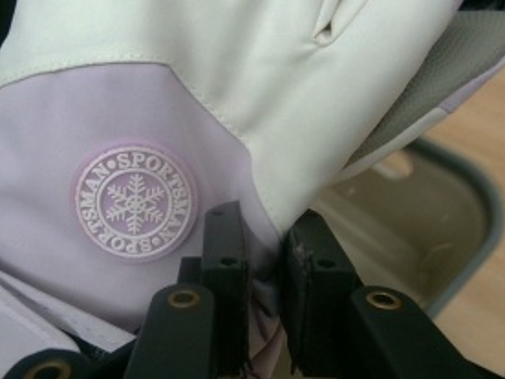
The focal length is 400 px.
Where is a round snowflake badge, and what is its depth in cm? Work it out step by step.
Location: (134, 202)
Edge pixels: (74, 202), (193, 202)
Apparent size = 193 - 74 = 119 px
True size ≈ 2.7 cm
Depth = focal length * true size / apparent size = 400 * 2.7 / 119 = 9.1 cm
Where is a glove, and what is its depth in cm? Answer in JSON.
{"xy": [200, 110], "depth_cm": 8.9}
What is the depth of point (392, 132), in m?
0.10
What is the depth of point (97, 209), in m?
0.09
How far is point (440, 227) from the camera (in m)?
0.22
